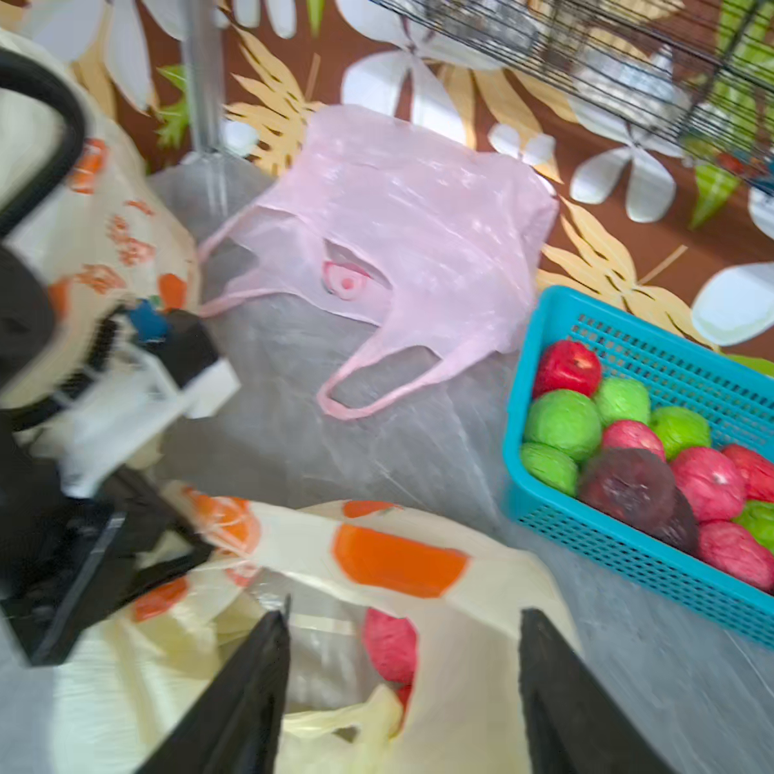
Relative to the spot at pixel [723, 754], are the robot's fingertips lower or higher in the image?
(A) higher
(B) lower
(A)

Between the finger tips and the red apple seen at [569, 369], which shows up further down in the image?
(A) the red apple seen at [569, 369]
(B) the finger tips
(B)

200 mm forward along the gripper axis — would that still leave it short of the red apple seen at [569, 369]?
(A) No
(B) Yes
(B)

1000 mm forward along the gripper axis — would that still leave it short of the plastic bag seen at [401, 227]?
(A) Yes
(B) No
(B)

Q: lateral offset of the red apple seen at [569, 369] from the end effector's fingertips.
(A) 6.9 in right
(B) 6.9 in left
(A)

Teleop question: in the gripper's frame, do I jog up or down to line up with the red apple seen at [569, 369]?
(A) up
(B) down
(B)

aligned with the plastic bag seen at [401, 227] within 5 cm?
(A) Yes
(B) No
(A)

